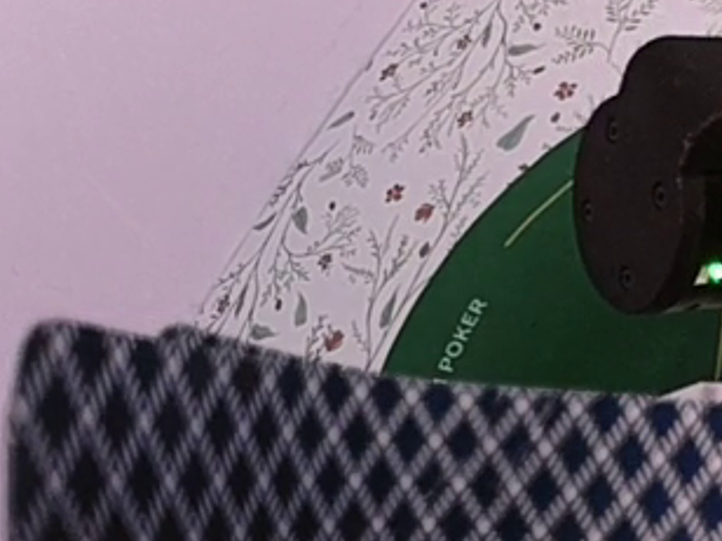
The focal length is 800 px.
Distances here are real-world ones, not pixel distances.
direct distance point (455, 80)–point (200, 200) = 23 centimeters
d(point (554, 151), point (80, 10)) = 35 centimeters
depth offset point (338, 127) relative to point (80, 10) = 12 centimeters
